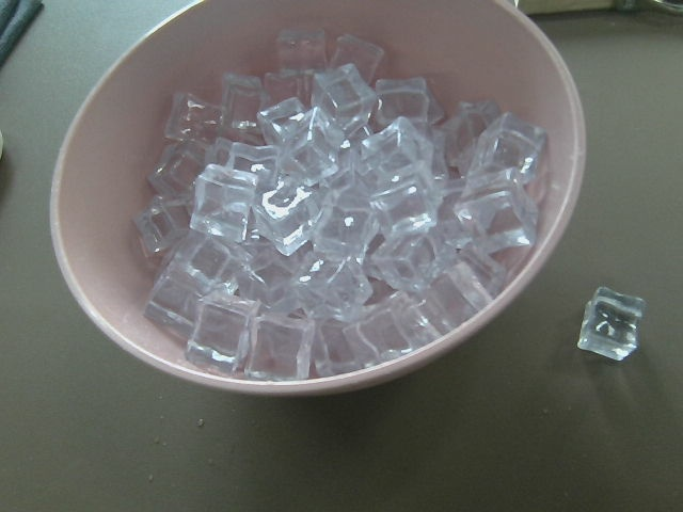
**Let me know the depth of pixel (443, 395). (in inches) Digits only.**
9.1

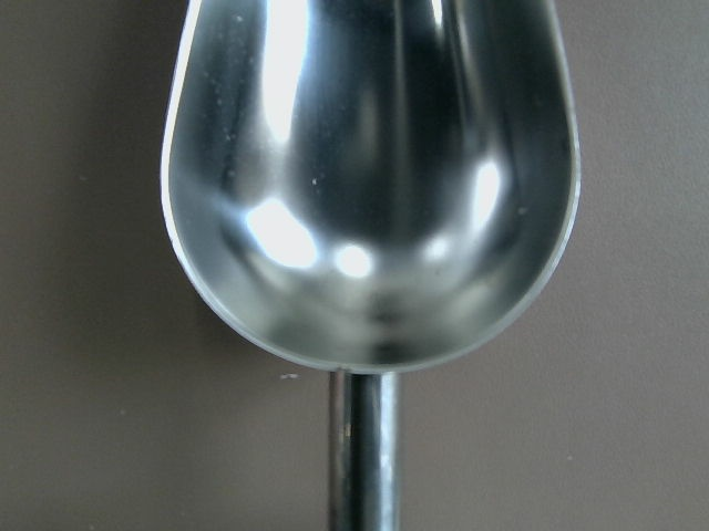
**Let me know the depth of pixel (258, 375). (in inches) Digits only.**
6.8

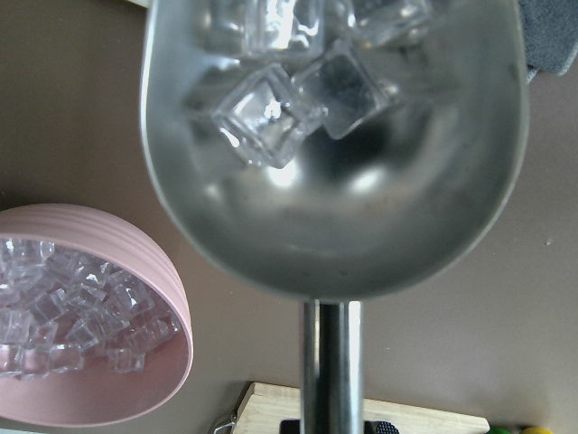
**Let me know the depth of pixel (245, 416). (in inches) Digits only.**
19.4

